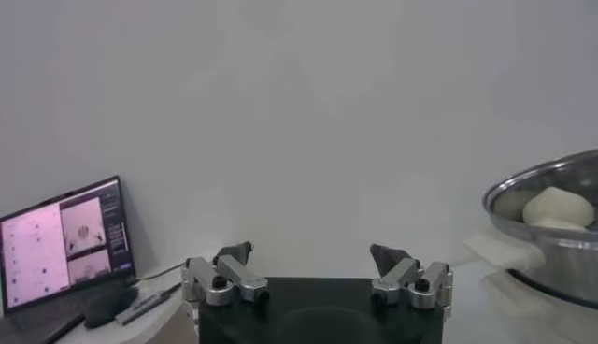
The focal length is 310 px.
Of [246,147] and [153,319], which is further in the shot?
[246,147]

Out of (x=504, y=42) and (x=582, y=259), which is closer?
(x=582, y=259)

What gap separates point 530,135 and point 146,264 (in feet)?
3.024

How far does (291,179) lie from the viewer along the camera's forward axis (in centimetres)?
70.4

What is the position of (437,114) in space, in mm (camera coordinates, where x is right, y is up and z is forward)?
(291, 125, 649)

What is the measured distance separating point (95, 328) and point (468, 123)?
0.780 m

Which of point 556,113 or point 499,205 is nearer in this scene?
point 499,205

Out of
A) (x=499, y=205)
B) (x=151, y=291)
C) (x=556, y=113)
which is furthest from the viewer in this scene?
(x=556, y=113)

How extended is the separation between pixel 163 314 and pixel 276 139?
40.5cm

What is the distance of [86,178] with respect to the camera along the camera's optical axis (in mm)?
763

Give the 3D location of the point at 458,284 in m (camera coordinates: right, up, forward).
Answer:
(0.317, -0.223, 0.613)

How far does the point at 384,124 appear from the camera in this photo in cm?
66.7

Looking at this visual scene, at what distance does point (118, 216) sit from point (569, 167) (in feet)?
2.901

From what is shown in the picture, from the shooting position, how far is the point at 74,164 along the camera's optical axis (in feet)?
2.508

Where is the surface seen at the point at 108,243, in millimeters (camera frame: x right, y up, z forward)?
(-452, -165, 718)

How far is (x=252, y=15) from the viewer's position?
2.224ft

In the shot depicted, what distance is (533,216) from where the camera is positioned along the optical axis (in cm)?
42.6

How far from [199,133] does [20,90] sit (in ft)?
1.595

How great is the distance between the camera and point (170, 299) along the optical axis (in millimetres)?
496

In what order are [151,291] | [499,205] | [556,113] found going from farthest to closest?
[556,113] > [151,291] > [499,205]

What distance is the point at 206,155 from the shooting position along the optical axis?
72.2 centimetres

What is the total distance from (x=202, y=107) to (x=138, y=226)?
336mm

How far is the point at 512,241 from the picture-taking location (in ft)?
1.068
